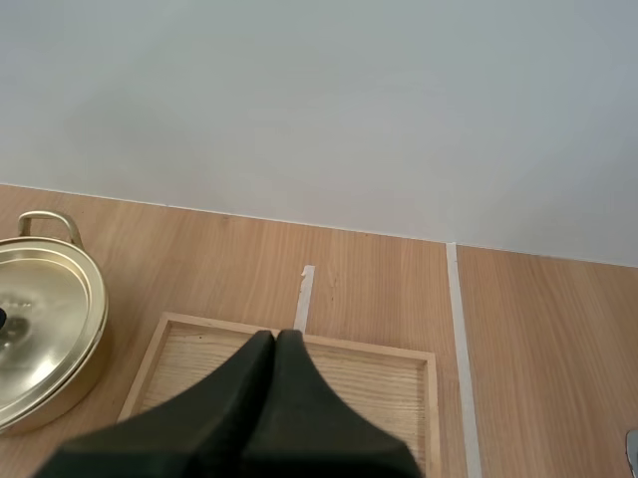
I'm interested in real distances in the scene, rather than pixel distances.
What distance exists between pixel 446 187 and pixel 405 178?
4.4 centimetres

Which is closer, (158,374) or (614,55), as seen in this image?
(614,55)

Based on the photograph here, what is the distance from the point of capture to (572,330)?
40.4 cm

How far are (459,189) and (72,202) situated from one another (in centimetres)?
45.5

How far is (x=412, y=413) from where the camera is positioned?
33.8cm

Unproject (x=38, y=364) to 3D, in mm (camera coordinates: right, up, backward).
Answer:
(-211, -91, -285)

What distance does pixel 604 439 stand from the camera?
342 mm

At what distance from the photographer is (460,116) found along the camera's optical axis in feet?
1.078

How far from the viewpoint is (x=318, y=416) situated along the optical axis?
6.6 centimetres

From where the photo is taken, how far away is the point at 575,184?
37.3 cm

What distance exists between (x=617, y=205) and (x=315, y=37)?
34.1 centimetres

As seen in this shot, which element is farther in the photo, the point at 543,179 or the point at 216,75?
the point at 543,179

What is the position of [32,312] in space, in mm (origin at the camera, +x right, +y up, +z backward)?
(-232, -56, -307)

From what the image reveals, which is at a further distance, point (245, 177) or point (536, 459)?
point (245, 177)

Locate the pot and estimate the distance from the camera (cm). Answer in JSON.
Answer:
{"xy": [40, 330], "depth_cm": 29.9}

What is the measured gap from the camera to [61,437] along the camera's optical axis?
0.320 meters

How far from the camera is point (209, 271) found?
42.5 cm

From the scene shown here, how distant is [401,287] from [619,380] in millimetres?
227
